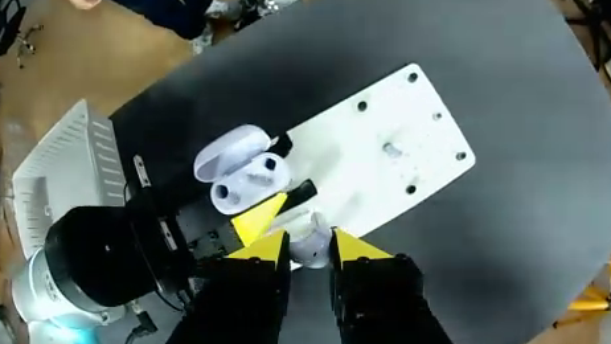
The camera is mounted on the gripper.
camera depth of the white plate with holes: 34.1 cm
